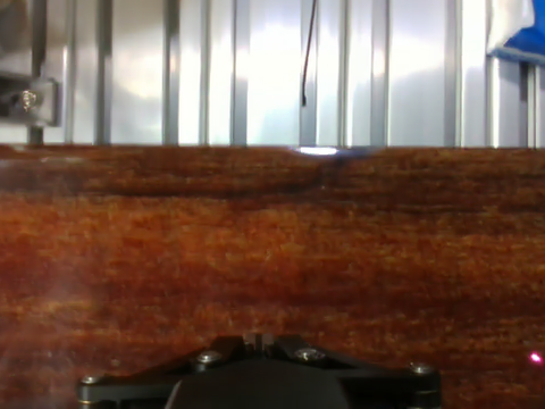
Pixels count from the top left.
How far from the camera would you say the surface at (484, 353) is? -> 11.1 inches
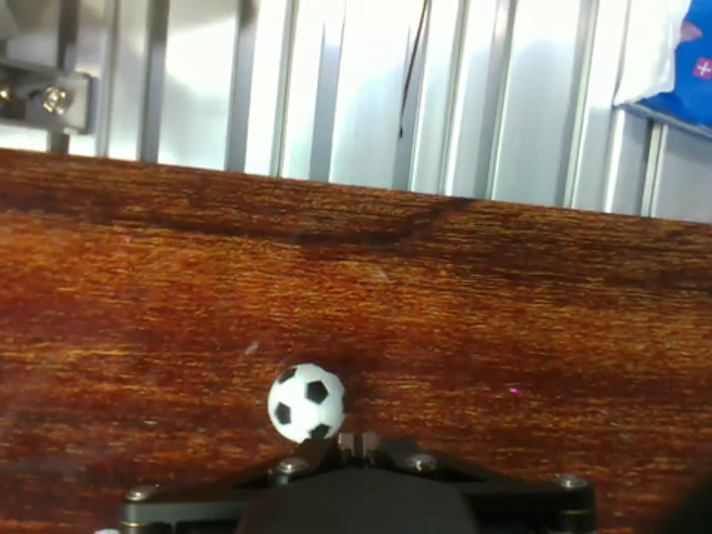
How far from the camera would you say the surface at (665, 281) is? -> 13.0 inches
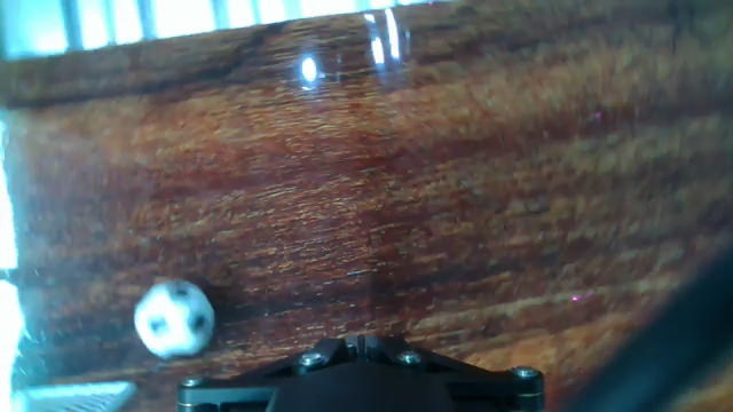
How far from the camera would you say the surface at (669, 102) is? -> 14.0 inches
